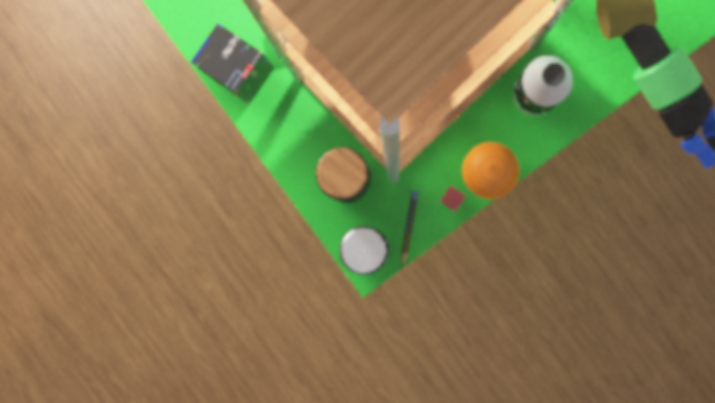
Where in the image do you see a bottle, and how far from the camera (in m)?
(542, 85), 1.303 m

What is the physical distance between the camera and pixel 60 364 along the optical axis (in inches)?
94.06

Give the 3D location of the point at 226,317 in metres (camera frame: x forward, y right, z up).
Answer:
(2.376, -0.315, -0.279)

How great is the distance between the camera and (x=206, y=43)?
1.348m

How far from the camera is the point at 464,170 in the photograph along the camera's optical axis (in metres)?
1.403

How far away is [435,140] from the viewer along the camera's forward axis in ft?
4.777

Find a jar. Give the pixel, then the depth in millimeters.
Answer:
[343,175], 1324 millimeters

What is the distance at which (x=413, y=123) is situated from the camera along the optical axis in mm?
993

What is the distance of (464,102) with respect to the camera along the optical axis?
56.92 inches

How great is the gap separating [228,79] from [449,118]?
1.094ft

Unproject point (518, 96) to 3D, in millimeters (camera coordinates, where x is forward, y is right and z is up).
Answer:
(1406, 238, 156)

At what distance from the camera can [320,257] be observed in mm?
2372

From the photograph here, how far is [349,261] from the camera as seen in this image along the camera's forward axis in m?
1.324

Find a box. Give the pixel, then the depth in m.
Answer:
(233,63), 1.345 m
